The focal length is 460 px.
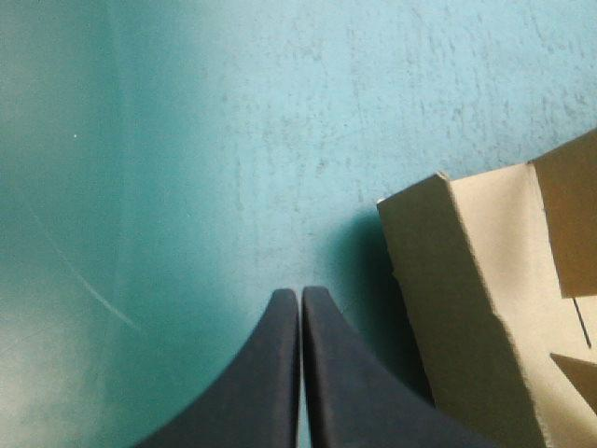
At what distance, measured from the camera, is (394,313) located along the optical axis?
28.8cm

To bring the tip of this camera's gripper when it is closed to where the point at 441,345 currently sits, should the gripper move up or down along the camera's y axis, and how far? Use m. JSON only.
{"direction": "down", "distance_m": 0.043}

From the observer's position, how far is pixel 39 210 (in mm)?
262

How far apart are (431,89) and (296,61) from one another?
0.322 feet

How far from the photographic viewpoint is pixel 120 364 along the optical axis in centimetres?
25.3

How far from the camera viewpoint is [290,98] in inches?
12.04

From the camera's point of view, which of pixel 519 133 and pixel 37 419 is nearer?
pixel 37 419

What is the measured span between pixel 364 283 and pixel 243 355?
8.32 inches

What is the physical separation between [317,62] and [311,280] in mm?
148

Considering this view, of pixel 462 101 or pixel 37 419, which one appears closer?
pixel 37 419

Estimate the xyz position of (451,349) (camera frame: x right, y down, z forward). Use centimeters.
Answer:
(7.7, 7.4, 23.1)

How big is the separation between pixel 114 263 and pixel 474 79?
27.3 centimetres

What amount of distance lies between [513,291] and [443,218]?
0.396ft

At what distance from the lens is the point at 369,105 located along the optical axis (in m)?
0.32

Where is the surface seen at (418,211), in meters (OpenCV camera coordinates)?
(0.062, 0.005, 0.230)

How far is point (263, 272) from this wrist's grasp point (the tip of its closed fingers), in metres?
0.16

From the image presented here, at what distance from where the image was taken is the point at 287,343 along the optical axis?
0.291 ft

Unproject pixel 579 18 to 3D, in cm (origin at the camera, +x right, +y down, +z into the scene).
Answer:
(22.5, -14.5, 36.8)

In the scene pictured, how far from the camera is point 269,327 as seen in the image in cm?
9.5

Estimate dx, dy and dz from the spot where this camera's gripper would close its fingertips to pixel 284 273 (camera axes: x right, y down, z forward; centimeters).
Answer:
(-0.8, 1.2, 16.0)

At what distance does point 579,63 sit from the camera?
357 mm

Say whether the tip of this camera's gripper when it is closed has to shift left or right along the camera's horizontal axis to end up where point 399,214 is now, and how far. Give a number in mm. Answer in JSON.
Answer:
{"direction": "right", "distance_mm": 55}

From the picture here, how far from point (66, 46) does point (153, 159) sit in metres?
0.09

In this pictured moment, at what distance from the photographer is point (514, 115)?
0.34 meters
